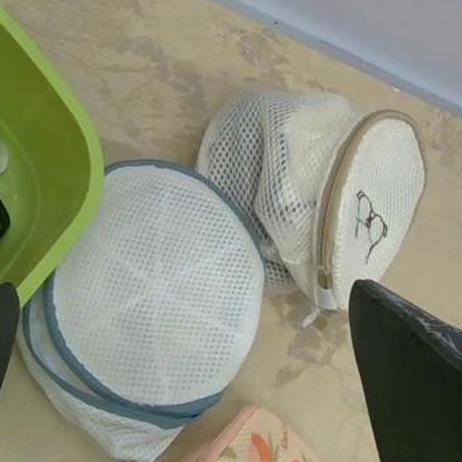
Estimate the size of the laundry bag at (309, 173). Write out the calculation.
Actual size ~ 15.6 cm
Edges: (271, 289), (335, 95)
Size in the image = sqrt((335 - 271)**2 + (289 - 95)**2) = 204 px
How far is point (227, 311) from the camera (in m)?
0.38
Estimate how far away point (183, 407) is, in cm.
34.3
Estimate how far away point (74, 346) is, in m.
0.32
